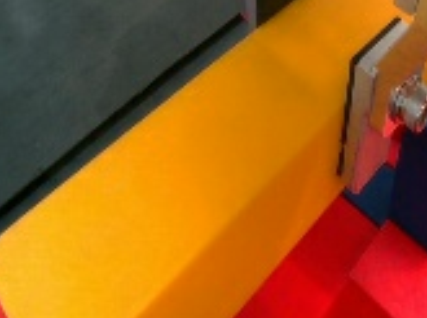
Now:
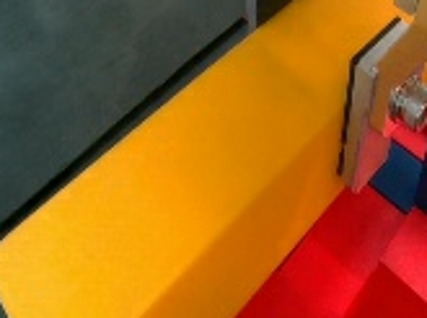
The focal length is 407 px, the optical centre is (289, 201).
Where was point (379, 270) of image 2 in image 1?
[348, 286]
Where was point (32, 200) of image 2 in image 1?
[5, 207]
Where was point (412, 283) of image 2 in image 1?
[382, 300]
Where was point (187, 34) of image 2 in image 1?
[169, 41]
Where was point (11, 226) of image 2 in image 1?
out of view
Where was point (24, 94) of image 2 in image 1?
out of view
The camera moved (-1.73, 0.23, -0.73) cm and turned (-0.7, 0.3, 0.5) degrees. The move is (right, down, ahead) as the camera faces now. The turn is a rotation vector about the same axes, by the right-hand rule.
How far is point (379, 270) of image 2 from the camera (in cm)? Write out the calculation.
Match in image 1: (348, 286)
Lens distortion: small, but non-square pixels can throw off triangulation
Depth ≈ 21.0 cm
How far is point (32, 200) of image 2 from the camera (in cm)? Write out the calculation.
Match in image 1: (5, 207)
Lens distortion: small
With the camera's turn undone = (5, 207) rotated by (0.7, -0.3, -0.5) degrees = (2, 205)
Disparity in x = 2 - 32 = -30 px
Pixels from centre = 2 - 289 = -287 px
Depth = (focal length * move right - pixels from centre * move ahead) / disparity = (407 * (-1.73) - (-287) * (-0.73)) / (-30) = (-704.11 - 209.51) / (-30) = -913.62 / (-30) = 30.5 cm
